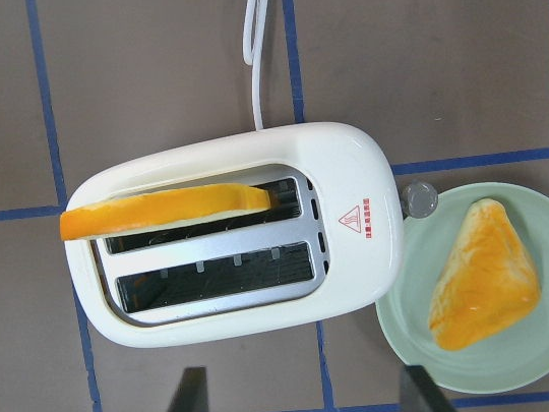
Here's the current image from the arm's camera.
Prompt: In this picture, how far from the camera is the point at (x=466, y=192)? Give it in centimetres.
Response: Estimated at 42.9 centimetres.

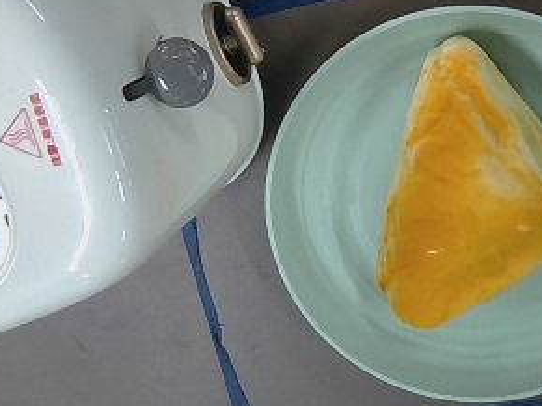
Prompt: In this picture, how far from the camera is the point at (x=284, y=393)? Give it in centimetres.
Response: Estimated at 48.9 centimetres.

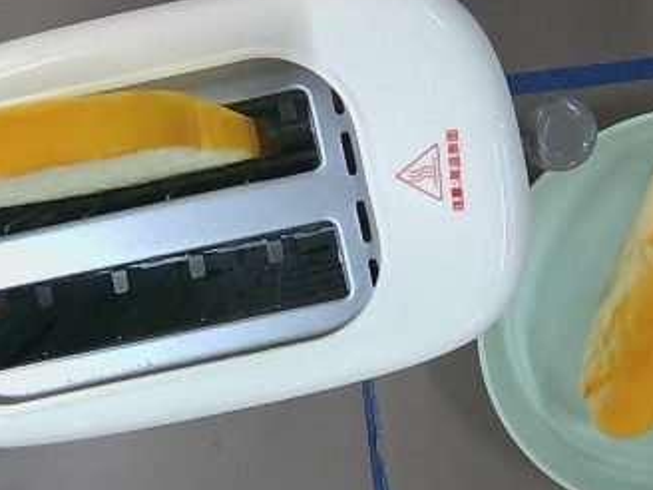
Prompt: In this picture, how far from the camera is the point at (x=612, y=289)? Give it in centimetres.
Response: Estimated at 42.4 centimetres.

